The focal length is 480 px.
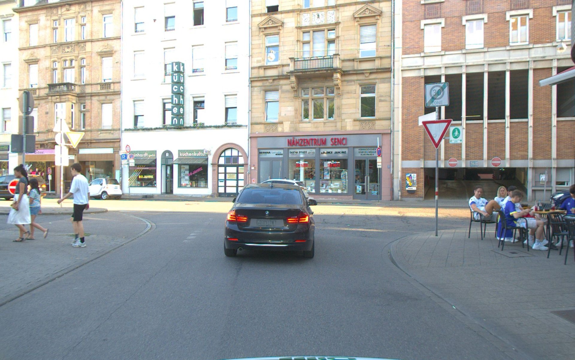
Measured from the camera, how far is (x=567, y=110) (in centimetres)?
3312

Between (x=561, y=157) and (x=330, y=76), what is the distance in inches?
617

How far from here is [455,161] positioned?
31.7 m

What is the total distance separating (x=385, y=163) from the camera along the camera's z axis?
33132mm

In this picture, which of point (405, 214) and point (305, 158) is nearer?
point (405, 214)

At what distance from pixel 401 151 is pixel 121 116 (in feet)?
76.5

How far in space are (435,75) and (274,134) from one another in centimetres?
1192

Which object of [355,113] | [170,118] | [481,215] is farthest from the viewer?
[170,118]

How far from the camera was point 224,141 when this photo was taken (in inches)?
1469

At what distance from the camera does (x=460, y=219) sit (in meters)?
18.4

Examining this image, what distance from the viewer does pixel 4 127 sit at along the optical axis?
4524 cm

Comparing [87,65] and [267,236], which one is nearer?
[267,236]

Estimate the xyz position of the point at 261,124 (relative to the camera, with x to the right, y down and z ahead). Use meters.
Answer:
(-2.29, -3.77, 36.26)

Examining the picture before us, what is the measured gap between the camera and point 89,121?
4154 centimetres

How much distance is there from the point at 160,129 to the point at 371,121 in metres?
17.1

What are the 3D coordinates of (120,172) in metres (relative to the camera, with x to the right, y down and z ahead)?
(-14.36, -0.40, 40.50)

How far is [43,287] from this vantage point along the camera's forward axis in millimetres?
7287

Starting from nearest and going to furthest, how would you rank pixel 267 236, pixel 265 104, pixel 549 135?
pixel 267 236, pixel 549 135, pixel 265 104

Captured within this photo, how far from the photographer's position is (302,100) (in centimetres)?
3532

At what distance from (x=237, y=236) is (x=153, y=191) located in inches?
1278

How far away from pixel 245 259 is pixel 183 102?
30372mm

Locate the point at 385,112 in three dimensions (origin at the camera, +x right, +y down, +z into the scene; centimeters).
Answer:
(643, -419, 3320)
